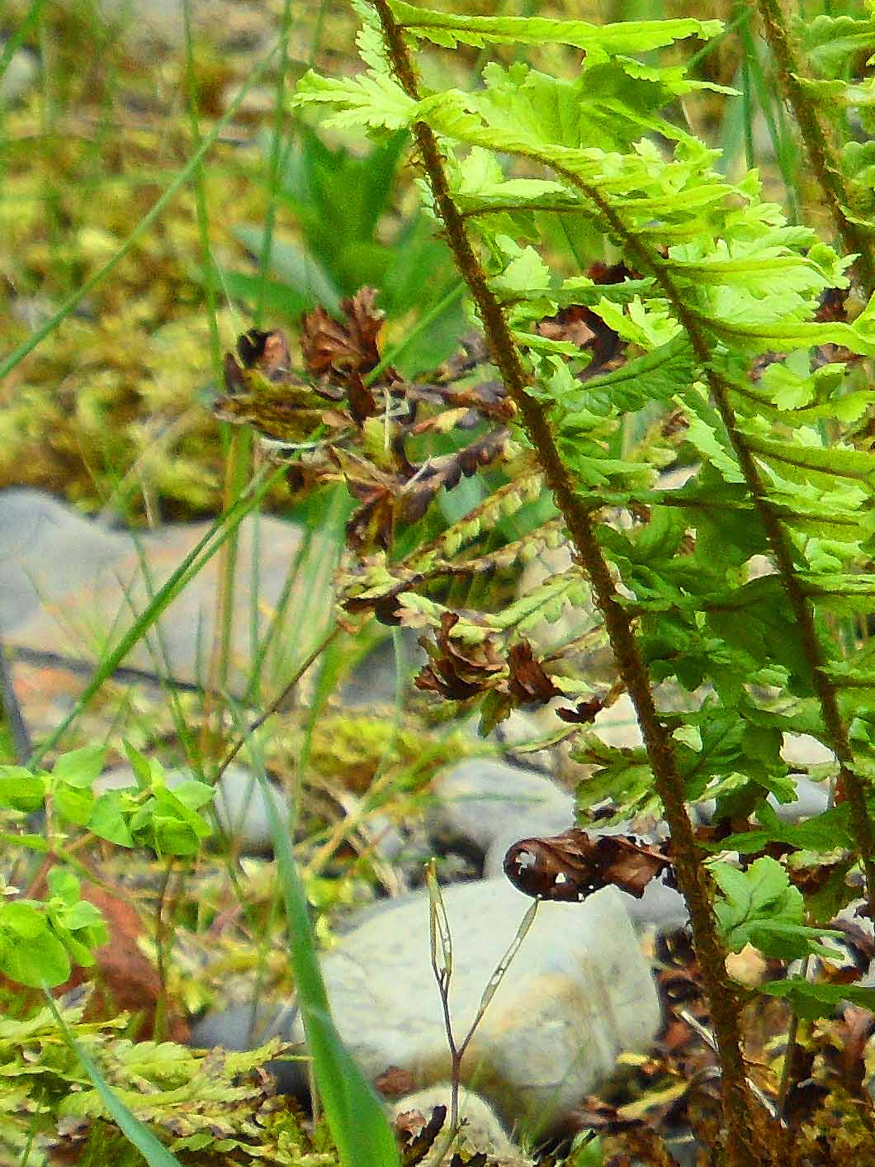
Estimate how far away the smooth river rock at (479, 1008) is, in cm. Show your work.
Endpoints: (328, 1001), (662, 1001)
Real span ≈ 5.9 cm
Span in pixels = 662 - 328 = 334 px
Focal length ≈ 19960 px
Distance = focal length · real span / span in pixels = 19960 · 5.9 / 334 = 352.6 cm
